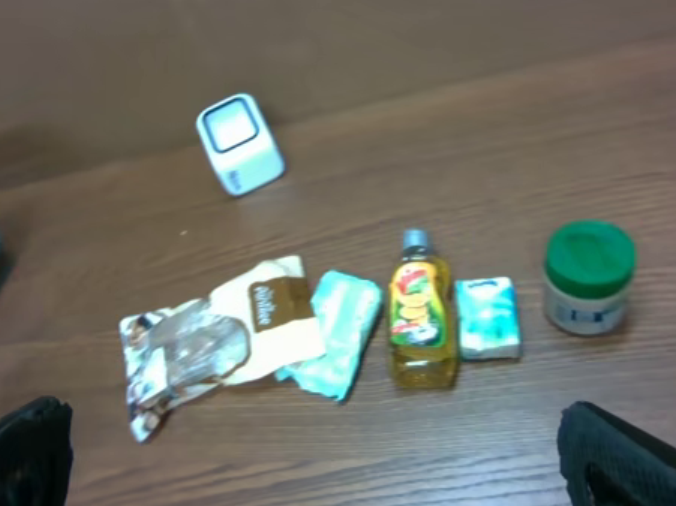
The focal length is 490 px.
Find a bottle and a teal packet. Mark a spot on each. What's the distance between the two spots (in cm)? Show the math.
Bottle: at (423, 339), depth ≈ 42.9 cm
Teal packet: at (346, 300), depth ≈ 49.8 cm
Offset in the image plane ≈ 7.0 cm
Depth offset = 49.8 - 42.9 = 6.9 cm
Straight-line distance = sqrt(offset in the image plane^2 + depth offset^2) = sqrt(7.0^2 + 6.9^2) = 9.8 cm
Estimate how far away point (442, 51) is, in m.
0.691
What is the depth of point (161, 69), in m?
0.756
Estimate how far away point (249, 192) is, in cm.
71.7
